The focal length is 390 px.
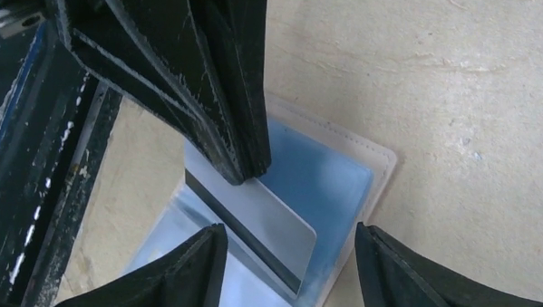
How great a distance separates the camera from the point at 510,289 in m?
0.154

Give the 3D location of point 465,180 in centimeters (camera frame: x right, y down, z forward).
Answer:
(8.6, 1.2, 17.0)

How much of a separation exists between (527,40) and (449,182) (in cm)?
7.5

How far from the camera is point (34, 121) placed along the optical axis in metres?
0.285

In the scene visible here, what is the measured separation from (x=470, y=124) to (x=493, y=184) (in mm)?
29

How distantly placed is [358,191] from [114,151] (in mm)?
158

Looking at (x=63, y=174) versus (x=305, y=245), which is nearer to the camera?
(x=305, y=245)

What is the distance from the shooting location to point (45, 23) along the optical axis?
303 millimetres

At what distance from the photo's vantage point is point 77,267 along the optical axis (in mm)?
246

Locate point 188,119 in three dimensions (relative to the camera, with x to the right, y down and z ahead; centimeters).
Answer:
(-3.0, -1.3, 14.6)

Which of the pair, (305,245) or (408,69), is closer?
(305,245)

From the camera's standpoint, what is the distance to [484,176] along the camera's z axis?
6.57 inches

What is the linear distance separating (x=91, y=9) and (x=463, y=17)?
16.4cm

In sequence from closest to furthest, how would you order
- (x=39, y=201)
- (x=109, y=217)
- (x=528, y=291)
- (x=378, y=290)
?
(x=378, y=290) → (x=528, y=291) → (x=109, y=217) → (x=39, y=201)

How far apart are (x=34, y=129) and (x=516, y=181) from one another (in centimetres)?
29.8

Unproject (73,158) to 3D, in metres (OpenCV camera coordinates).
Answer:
(-0.132, 0.004, 0.270)

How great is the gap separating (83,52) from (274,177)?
0.104 m

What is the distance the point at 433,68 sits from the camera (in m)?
0.186

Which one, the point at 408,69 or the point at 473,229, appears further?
the point at 408,69

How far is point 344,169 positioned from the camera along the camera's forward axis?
19.2cm

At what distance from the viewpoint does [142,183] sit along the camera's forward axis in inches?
9.47

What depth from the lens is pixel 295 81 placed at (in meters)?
0.215

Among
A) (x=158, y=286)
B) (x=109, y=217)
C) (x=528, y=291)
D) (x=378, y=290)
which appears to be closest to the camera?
(x=158, y=286)
